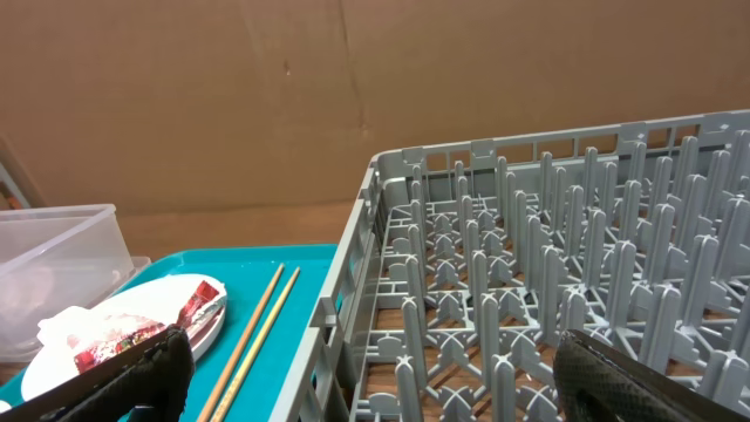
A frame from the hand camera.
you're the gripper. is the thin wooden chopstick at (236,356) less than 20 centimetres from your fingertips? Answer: No
